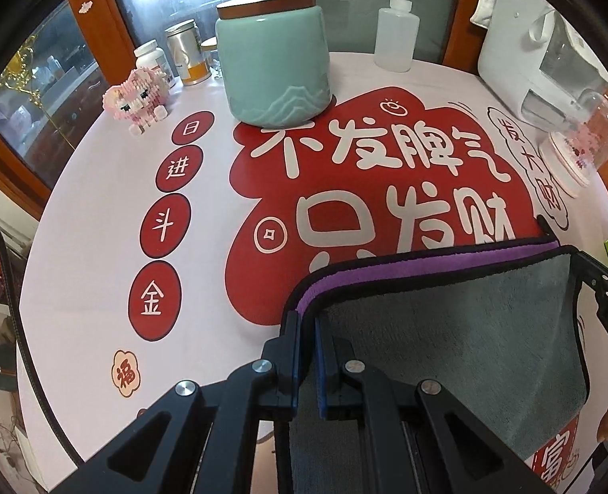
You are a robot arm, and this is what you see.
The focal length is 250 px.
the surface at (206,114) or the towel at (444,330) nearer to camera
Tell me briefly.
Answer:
Going with the towel at (444,330).
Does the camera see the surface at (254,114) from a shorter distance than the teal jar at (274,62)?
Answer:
No.
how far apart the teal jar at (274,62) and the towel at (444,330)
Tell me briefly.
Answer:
23.9 cm or so.
